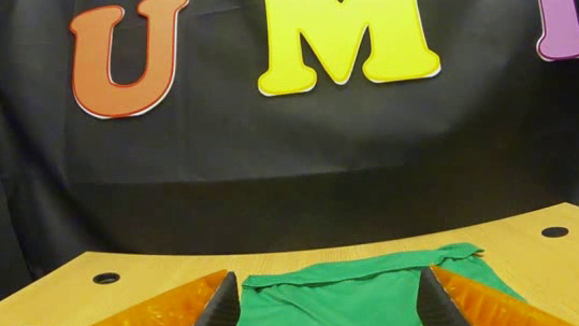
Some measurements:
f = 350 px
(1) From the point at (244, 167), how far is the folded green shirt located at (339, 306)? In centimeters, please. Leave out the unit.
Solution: 32.0
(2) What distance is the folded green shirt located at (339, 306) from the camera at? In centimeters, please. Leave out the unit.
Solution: 41.9
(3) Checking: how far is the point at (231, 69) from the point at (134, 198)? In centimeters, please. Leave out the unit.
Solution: 35.0
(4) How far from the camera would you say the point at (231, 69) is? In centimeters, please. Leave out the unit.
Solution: 59.1
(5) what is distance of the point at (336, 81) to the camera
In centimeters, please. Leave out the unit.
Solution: 57.8
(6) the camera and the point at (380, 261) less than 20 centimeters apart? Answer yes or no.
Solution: No
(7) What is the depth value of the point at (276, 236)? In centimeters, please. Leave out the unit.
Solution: 63.7
